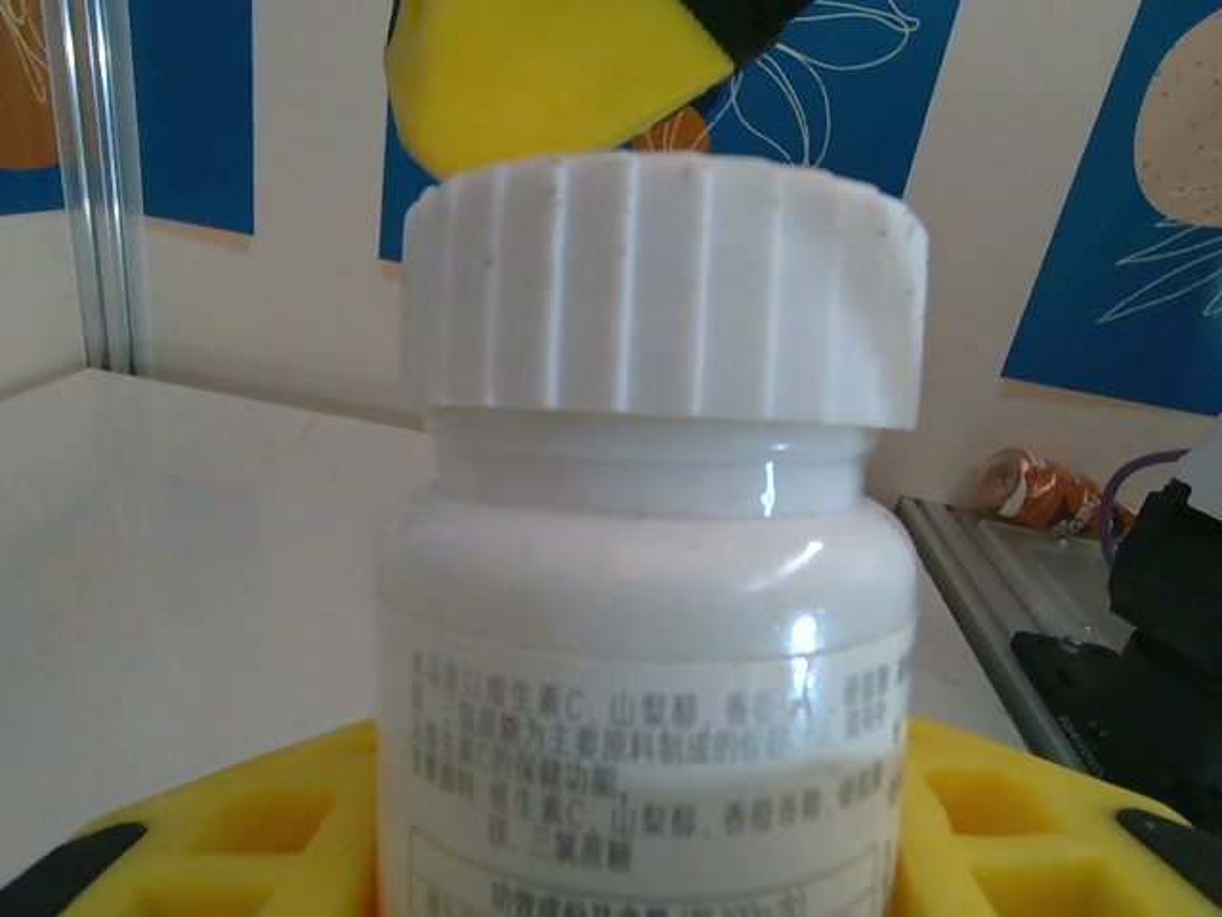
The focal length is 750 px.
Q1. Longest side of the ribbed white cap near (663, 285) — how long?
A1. 3.7 cm

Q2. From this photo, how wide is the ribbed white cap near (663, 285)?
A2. 1.6 cm

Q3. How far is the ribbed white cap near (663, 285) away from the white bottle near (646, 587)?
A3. 1.8 cm

